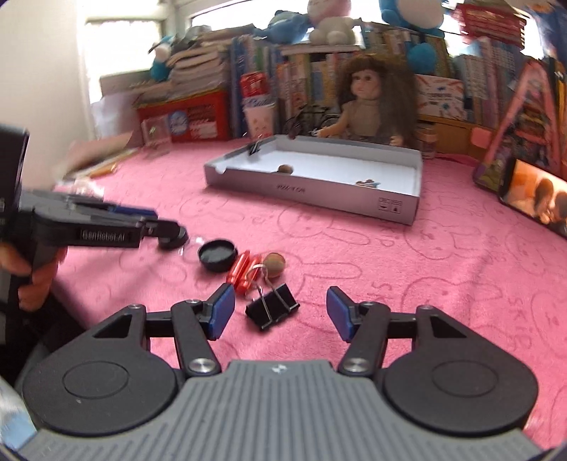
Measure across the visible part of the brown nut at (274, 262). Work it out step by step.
Real size ≈ 2.0 cm
Edge pixels: (271, 253), (279, 276)
Apparent size = √((279 - 271)² + (276 - 253)²) = 24 px
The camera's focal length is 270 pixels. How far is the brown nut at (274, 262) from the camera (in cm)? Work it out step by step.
Distance = focal length · real size / apparent size = 270 · 2.0 / 24 = 22.5 cm
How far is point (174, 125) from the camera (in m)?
0.764
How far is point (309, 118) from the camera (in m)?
0.642
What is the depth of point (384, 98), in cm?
45.2
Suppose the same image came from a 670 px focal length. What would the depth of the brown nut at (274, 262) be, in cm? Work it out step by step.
Distance = focal length · real size / apparent size = 670 · 2.0 / 24 = 55.8 cm
